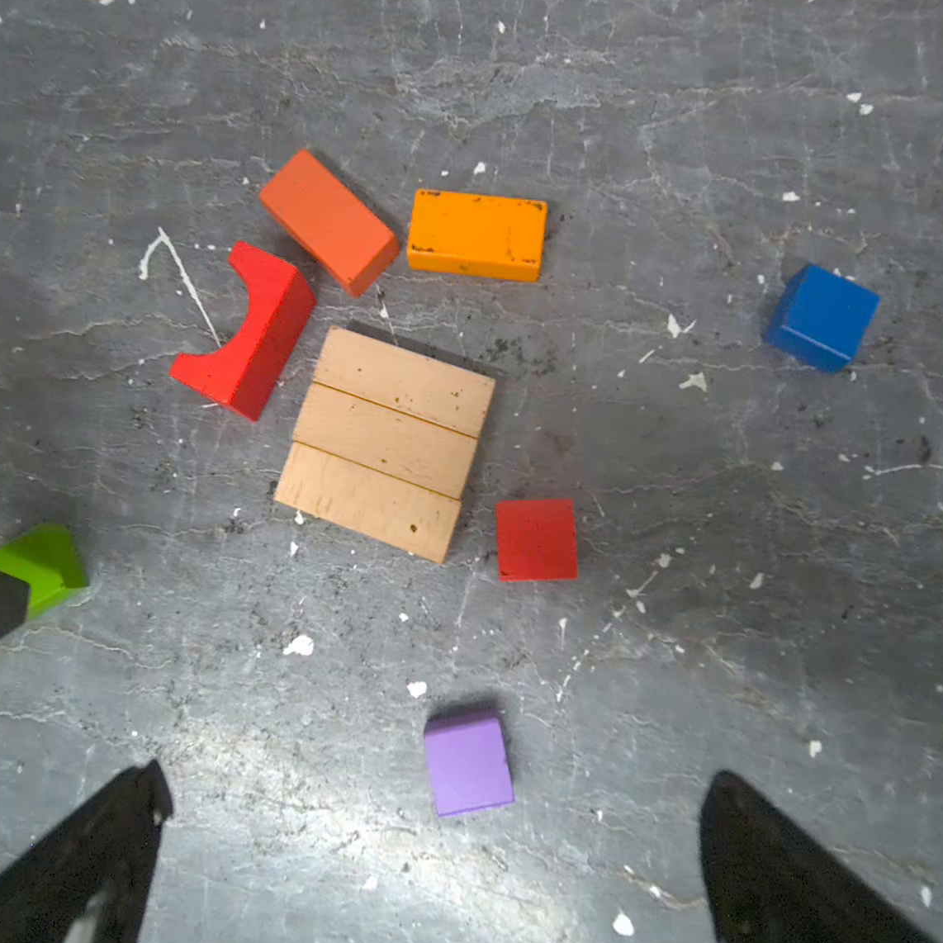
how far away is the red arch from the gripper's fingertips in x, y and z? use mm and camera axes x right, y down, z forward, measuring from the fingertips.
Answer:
[-70, -106, 130]
